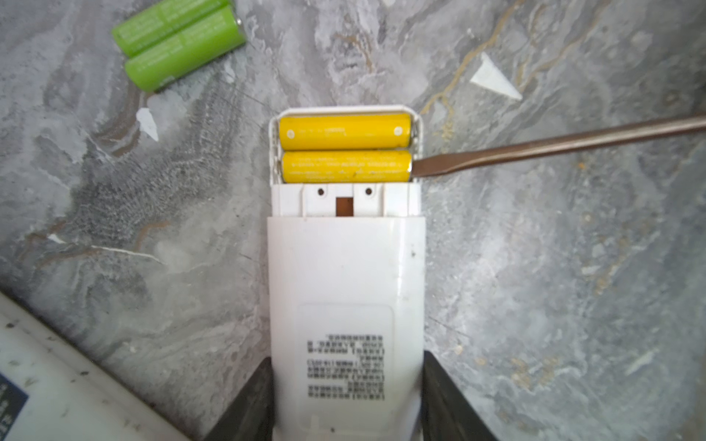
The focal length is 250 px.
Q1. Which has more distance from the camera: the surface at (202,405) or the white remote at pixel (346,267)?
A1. The surface at (202,405).

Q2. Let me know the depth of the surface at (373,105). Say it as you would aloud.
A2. Four inches.

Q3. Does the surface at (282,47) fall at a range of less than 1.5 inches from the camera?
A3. No.

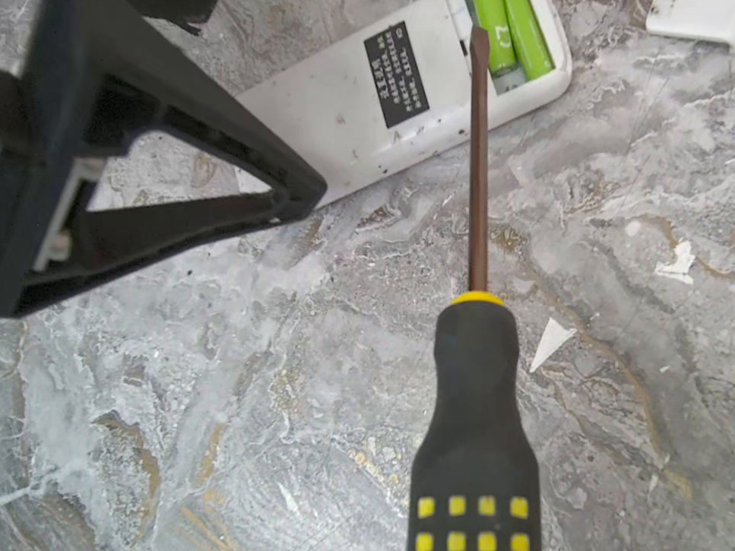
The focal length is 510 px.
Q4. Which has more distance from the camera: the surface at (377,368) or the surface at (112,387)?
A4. The surface at (112,387).

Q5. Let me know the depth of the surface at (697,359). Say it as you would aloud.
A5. Six inches.

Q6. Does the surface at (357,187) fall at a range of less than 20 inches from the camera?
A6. Yes.

